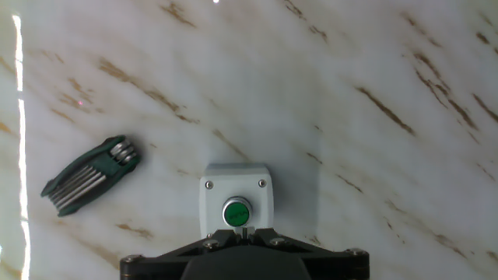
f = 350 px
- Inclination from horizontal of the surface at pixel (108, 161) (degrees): 2
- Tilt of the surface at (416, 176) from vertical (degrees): 90
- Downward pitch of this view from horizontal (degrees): 84
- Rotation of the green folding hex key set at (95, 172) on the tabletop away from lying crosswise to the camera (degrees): 34
